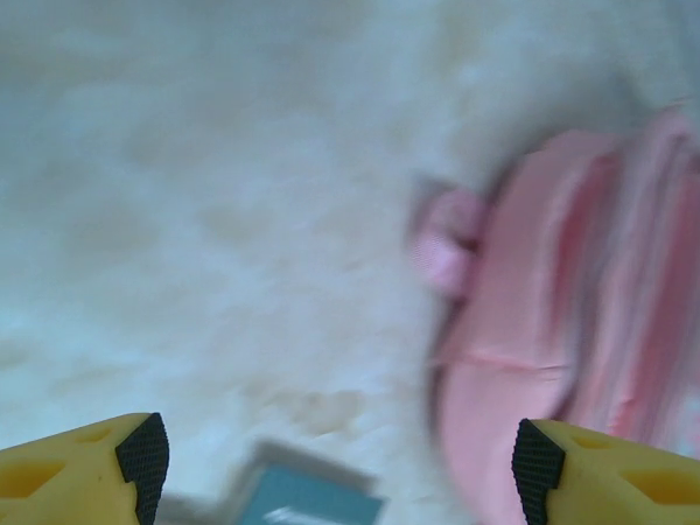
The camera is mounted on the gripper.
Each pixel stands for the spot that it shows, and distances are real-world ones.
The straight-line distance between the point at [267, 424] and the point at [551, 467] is 158 mm.
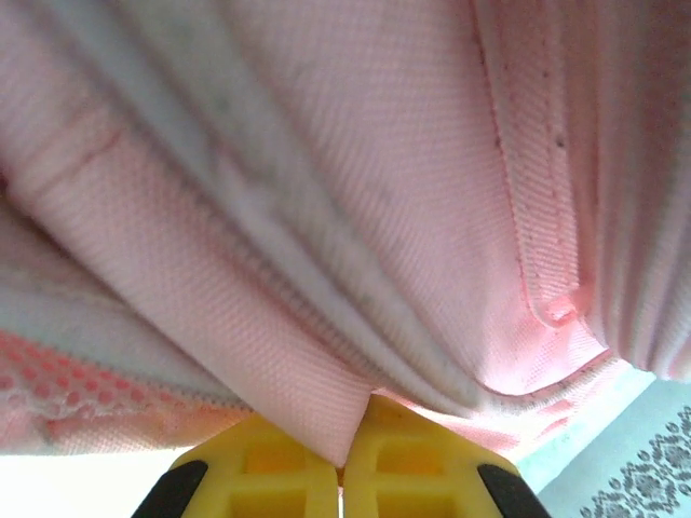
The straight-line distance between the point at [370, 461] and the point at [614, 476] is 741 mm.
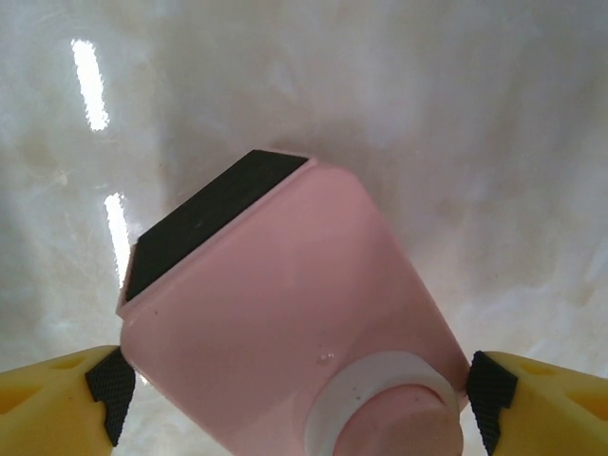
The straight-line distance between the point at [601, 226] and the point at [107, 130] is 190 mm.
